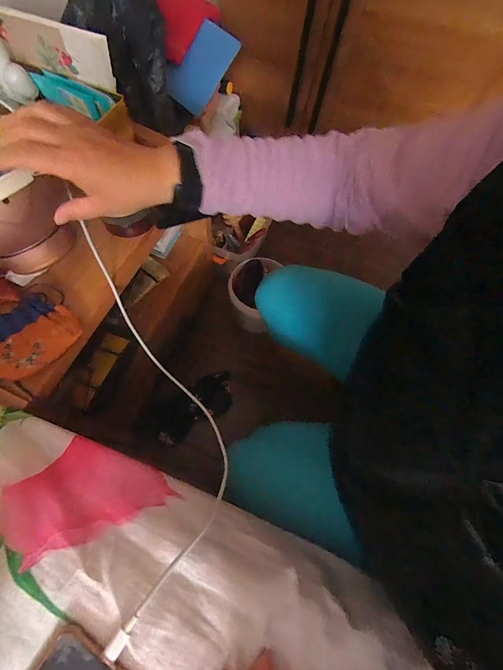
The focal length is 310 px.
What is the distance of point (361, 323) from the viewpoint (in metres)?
0.556

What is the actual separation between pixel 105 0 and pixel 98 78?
0.532 feet

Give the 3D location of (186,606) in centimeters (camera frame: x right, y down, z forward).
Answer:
(-5.4, 21.6, 27.9)

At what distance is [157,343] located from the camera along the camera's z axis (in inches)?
30.64

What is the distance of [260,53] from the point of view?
0.744m

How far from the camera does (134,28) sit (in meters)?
0.430

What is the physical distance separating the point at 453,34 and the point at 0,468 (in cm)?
107.4

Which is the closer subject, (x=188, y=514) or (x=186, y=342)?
(x=188, y=514)

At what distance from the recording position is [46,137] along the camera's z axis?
9.09 inches

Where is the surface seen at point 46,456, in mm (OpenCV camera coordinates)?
(-194, 111, 296)

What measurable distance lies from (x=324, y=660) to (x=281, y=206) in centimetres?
40.0

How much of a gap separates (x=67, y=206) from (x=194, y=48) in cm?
60.3

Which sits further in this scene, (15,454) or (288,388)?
(288,388)

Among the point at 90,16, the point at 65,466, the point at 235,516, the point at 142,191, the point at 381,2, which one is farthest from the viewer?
the point at 381,2

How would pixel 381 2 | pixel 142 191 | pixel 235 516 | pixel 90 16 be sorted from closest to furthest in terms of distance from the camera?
pixel 142 191
pixel 235 516
pixel 90 16
pixel 381 2

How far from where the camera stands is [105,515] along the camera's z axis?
0.291 m

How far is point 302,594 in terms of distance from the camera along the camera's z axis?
0.311m

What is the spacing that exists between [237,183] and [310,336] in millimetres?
350

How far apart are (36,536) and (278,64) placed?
43.99 inches

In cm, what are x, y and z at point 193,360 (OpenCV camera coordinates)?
(-15.4, 5.6, 80.3)

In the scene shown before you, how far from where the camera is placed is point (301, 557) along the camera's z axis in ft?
1.141

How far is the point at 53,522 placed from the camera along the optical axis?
0.272m

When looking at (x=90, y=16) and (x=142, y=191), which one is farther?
(x=90, y=16)
